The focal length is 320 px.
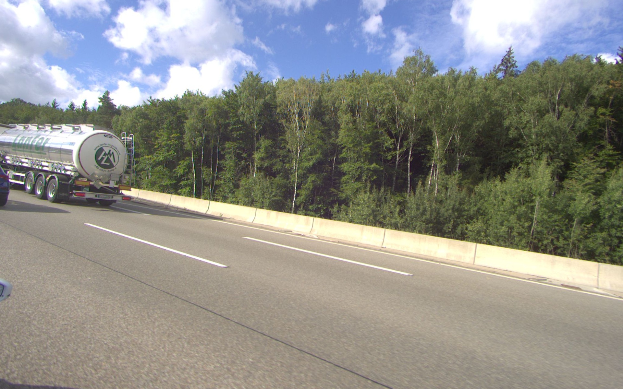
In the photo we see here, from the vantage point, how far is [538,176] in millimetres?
23226

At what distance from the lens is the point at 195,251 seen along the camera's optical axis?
7.80 meters

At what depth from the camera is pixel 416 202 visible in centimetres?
2865

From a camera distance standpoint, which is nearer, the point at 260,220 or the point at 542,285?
the point at 542,285

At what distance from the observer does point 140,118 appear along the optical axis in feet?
183

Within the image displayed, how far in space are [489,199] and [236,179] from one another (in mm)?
32339

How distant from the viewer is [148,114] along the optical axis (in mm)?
57158

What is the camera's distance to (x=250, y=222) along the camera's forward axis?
1679 cm

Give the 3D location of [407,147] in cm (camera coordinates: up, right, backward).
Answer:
(639, 1116, -3787)

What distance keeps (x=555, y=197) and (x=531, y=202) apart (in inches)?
89.9

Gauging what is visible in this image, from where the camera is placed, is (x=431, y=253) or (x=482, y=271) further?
(x=431, y=253)

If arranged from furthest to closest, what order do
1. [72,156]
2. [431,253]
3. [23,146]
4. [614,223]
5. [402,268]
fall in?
[614,223] > [23,146] > [72,156] > [431,253] > [402,268]

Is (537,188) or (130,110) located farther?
(130,110)

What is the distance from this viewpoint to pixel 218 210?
60.2ft

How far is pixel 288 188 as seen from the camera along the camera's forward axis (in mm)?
40052

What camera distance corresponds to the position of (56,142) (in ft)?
48.7

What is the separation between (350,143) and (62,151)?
24493 millimetres

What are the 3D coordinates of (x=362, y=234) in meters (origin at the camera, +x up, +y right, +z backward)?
(-1.33, 2.21, -14.17)

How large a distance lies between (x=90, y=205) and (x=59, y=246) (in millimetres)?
11181

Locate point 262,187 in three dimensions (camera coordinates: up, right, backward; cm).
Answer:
(180, -600, -3833)

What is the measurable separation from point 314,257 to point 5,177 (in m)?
9.68

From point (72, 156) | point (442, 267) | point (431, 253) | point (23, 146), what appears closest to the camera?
point (442, 267)

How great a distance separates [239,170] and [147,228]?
37028mm
